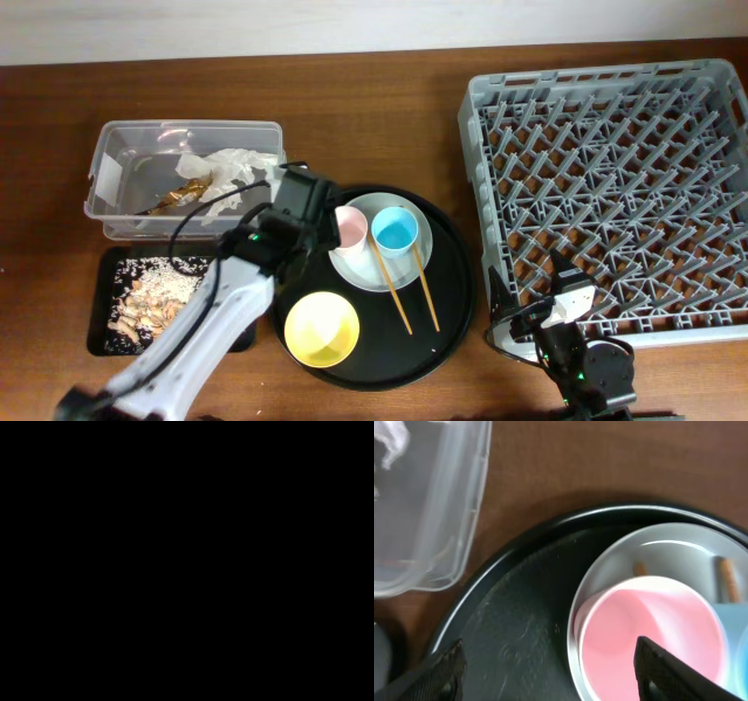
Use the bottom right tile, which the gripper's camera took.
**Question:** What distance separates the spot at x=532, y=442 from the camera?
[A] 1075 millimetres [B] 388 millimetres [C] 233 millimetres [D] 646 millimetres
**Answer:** C

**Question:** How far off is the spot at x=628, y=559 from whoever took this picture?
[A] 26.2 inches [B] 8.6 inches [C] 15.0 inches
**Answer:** B

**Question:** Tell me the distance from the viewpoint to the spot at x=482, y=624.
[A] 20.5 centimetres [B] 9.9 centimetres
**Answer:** A

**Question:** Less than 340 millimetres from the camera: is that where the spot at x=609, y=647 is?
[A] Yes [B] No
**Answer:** A

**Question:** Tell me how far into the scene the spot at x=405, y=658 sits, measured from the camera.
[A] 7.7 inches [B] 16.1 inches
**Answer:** A

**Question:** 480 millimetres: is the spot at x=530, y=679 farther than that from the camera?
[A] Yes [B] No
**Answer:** B

